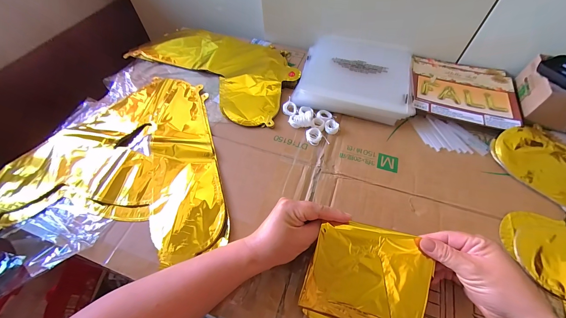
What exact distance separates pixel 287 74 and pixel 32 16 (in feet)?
3.021

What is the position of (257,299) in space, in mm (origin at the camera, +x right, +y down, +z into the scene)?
(-33, 183, 315)

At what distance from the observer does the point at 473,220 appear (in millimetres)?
356

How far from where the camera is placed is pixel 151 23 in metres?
0.885

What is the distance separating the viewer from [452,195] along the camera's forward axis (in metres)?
0.380

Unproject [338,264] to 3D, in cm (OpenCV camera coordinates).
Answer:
(6.8, 12.8, 29.4)

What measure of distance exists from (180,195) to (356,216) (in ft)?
0.894

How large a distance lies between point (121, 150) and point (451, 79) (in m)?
0.672

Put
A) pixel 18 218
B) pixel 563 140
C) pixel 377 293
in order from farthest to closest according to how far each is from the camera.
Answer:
pixel 563 140
pixel 18 218
pixel 377 293

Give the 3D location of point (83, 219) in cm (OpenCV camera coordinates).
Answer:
(-31.0, 9.5, 37.6)

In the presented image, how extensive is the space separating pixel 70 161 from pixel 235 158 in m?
0.290

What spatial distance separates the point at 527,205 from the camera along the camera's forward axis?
1.203 ft

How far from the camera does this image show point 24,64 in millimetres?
629

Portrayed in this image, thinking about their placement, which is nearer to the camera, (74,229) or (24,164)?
(74,229)

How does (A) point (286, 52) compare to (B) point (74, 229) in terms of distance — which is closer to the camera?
(B) point (74, 229)

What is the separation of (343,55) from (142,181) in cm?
48.7

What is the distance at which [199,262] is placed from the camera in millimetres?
282

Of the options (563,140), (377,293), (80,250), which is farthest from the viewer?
(563,140)

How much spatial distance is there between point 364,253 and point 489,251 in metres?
0.131

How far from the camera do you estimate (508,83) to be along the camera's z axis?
1.638ft

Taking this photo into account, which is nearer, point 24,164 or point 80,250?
point 80,250

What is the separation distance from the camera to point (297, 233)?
11.26 inches

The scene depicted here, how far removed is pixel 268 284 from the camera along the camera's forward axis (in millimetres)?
323
